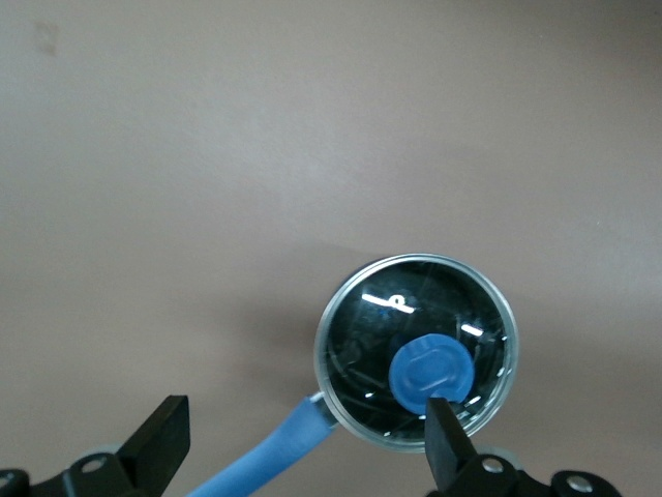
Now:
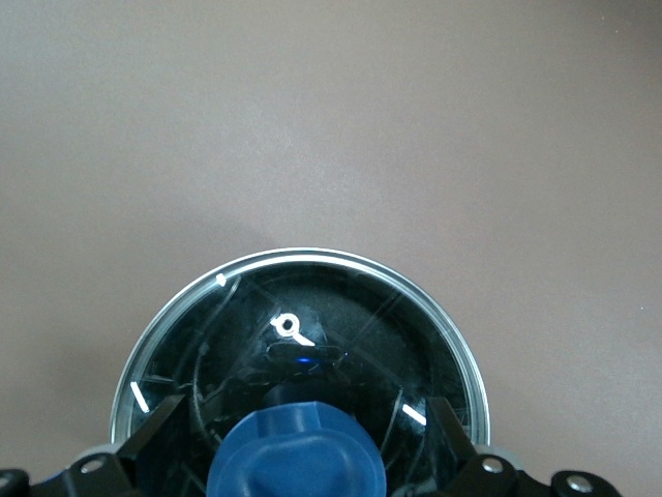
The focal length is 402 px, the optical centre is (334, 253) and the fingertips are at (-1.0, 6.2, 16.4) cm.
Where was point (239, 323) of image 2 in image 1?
[370, 307]
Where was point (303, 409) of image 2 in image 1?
[426, 338]
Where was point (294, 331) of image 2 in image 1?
[401, 304]
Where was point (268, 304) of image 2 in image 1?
[382, 293]
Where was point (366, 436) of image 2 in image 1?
[459, 343]
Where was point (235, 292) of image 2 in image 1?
[362, 292]
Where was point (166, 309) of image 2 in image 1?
[327, 311]
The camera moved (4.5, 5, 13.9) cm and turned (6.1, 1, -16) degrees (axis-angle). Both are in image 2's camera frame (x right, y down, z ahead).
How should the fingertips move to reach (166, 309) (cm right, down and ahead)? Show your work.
Match in image 1: (327, 311)
Lens distortion: small
With the camera's turn undone = (327, 311) rotated by (-6.1, -1, 16) degrees = (298, 350)
Disparity in x = 298 - 166 = 132 px
Pixels from centre = 298 - 334 = -36 px
Depth = (focal length · move right - pixels from centre · move ahead) / disparity = (402 · 4.5 - (-36) · 13.9) / 132 = (1809 - (-500.4)) / 132 = 2309.4 / 132 = 17.5 cm
Right of the camera = (x - centre x) · depth / focal length = (166 - 334) · 17.5 / 402 = -7.3 cm
Down from the camera = (y - centre y) · depth / focal length = (309 - 253) · 17.5 / 402 = 2.4 cm
From the fingertips = (right, down, depth) - fingertips = (-7.3, 2.4, 17.5) - (-1.0, 6.2, 16.4) = (-6.3, -3.8, 1.1) cm
Would the fingertips close on that exact spot? no
